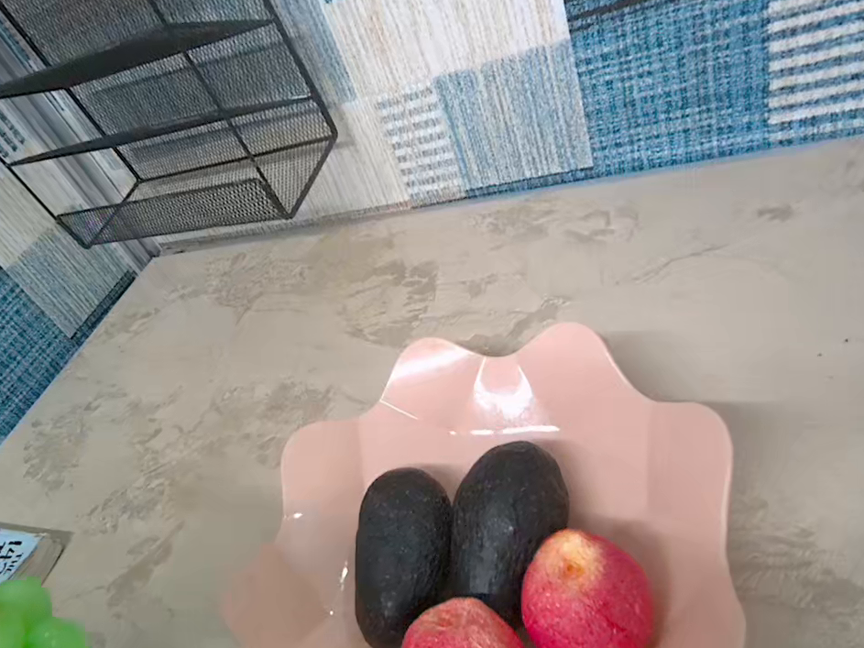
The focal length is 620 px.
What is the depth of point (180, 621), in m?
0.415
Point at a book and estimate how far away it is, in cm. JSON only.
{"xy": [1, 552], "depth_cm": 51.0}
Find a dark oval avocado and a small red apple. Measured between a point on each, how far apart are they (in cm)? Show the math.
Dark oval avocado: at (404, 510), depth ≈ 32.3 cm
Small red apple: at (587, 593), depth ≈ 24.9 cm
Offset across the image ≈ 7.5 cm
Depth offset = 32.3 - 24.9 = 7.4 cm
Distance = sqrt(offset across the image^2 + depth offset^2) = sqrt(7.5^2 + 7.4^2) = 10.5 cm
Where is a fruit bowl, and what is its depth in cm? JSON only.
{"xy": [642, 452], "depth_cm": 31.3}
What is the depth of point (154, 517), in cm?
49.5
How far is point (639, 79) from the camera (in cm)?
51.5
